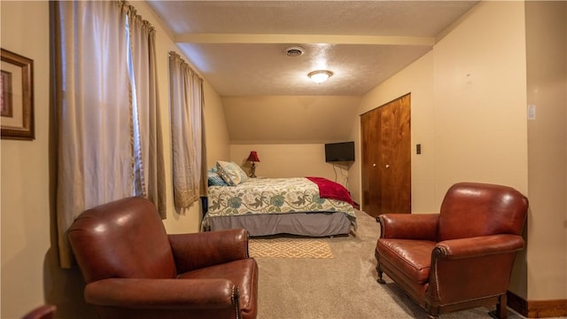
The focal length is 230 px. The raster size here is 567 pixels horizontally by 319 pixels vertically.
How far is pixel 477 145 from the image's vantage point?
202 centimetres

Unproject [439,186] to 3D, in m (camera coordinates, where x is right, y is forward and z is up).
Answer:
(1.69, 2.51, -0.29)

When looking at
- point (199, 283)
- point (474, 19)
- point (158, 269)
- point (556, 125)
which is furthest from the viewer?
point (474, 19)

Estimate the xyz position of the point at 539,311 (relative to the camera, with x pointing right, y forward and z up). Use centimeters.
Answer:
(183, 165, -108)

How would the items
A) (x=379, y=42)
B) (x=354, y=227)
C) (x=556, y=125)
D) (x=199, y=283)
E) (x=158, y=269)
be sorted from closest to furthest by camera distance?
1. (x=199, y=283)
2. (x=158, y=269)
3. (x=556, y=125)
4. (x=379, y=42)
5. (x=354, y=227)

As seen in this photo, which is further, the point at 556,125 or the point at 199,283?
the point at 556,125

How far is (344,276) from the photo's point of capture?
7.32 feet

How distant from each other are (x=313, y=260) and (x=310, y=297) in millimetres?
678

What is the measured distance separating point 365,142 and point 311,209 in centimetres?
210

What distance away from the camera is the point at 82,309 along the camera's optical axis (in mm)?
1203

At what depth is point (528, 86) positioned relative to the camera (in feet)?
5.35

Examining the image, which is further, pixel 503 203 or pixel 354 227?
pixel 354 227

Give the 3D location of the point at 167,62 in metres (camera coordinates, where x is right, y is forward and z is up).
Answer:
(-1.14, 2.28, 0.95)

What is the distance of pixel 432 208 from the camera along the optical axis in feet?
8.77

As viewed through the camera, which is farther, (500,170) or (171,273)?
(500,170)

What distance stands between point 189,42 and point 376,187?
11.6 feet

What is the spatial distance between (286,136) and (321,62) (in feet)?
8.98

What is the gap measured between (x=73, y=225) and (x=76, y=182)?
201 millimetres

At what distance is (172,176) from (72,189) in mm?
1215

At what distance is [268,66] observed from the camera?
304cm

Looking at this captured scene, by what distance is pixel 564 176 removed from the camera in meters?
1.65

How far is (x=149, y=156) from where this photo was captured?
1.77 m

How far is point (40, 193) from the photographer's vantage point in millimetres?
1017
